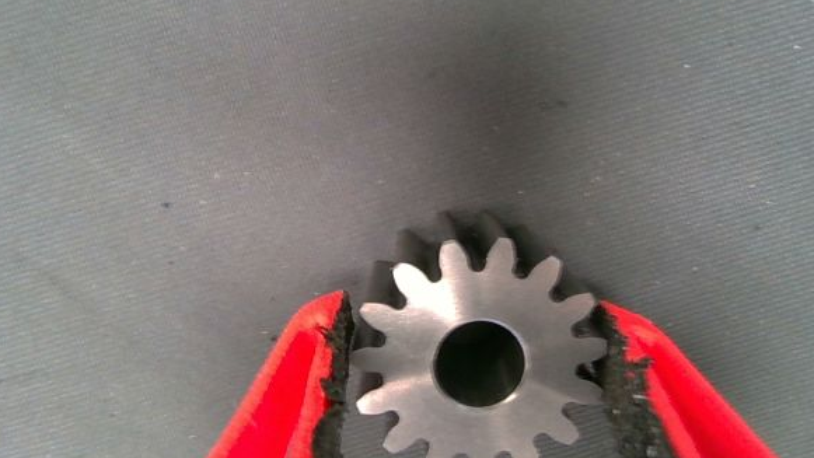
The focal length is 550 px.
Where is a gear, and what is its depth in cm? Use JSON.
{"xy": [477, 362], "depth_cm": 9.2}
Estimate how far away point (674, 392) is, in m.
0.072
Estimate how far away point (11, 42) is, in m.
0.103
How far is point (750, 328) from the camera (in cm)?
11.4
